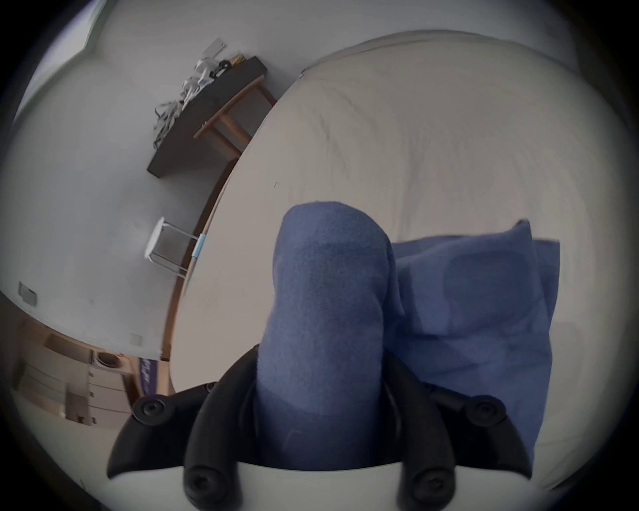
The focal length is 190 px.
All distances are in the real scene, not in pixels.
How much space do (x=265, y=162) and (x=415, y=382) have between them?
389 mm

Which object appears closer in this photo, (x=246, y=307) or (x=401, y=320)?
(x=401, y=320)

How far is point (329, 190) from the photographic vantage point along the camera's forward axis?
21.8 cm

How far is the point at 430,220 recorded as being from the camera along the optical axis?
149mm

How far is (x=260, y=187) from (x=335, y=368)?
30.8 centimetres

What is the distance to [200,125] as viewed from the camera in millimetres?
647

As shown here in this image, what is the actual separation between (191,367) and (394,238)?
345 mm

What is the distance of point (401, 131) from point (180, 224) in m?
1.64

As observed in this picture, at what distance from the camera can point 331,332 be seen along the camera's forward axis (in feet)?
0.22

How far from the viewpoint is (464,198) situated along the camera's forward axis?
0.454 feet

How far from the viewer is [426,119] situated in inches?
7.50

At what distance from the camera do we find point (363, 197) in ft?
0.63

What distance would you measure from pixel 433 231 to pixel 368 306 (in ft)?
0.37

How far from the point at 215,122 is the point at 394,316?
0.87 meters

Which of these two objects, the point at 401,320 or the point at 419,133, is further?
the point at 419,133

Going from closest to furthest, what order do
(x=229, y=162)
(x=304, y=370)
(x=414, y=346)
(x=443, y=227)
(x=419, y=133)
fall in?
(x=304, y=370)
(x=414, y=346)
(x=443, y=227)
(x=419, y=133)
(x=229, y=162)

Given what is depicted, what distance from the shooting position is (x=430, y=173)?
0.537ft

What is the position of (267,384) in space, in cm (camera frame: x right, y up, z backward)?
(-2.1, -5.3, -6.5)

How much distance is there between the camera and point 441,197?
150 mm

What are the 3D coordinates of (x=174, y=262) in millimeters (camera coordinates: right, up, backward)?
(-1149, -47, -1216)

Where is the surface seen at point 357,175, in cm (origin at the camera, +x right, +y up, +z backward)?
(4.5, 9.5, -20.7)

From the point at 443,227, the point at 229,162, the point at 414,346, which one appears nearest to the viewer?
the point at 414,346

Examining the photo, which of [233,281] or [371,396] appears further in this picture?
[233,281]
